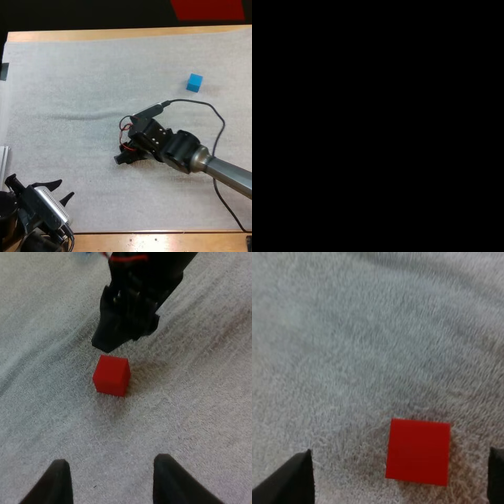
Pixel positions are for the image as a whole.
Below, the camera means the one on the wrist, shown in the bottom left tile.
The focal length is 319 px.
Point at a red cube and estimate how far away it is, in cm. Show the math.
Location: (111, 375)
Endpoints: (108, 394), (115, 356)
Span in pixels = √((115 - 108)² + (394 - 356)²) = 39 px
Real span ≈ 5.5 cm
Distance = focal length · real span / span in pixels = 319 · 5.5 / 39 = 45.0 cm
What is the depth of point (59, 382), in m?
0.470
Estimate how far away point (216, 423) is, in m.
0.399
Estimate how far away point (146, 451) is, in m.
0.397
